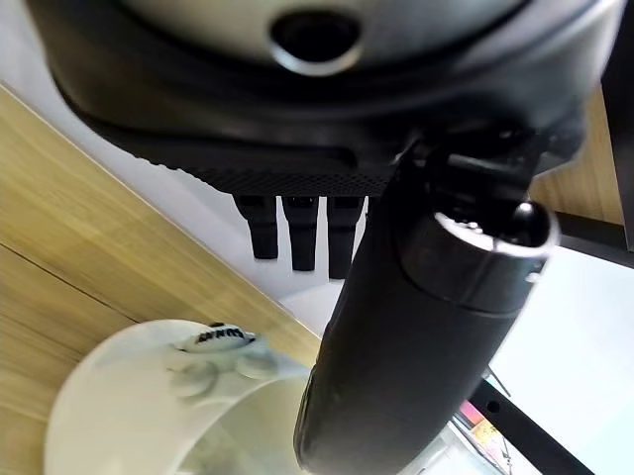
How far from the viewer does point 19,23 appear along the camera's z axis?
174 millimetres

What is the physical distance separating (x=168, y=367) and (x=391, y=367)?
14.9 cm

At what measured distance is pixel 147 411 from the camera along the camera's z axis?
0.490ft

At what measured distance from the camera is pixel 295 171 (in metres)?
0.066

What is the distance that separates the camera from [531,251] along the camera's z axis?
52 mm

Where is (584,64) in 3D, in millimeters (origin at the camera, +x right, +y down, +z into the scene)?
(38, -28, 45)

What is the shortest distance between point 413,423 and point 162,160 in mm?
84

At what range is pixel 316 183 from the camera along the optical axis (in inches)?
3.01

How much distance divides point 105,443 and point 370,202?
0.172 m

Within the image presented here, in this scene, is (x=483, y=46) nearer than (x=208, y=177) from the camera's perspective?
Yes

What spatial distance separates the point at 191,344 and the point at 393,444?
13.8cm

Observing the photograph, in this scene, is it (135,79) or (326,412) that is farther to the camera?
(326,412)

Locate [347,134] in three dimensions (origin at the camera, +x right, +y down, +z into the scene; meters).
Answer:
(0.003, -0.020, 0.053)

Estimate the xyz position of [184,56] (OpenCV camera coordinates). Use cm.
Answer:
(-2.2, -2.9, 4.6)

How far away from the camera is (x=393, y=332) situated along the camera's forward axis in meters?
0.065

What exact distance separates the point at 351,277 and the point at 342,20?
0.047 m

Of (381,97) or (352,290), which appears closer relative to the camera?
(381,97)

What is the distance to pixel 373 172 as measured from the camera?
0.214 ft

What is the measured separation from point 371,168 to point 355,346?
0.041 m

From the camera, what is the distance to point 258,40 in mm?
44

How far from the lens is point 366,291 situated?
65mm
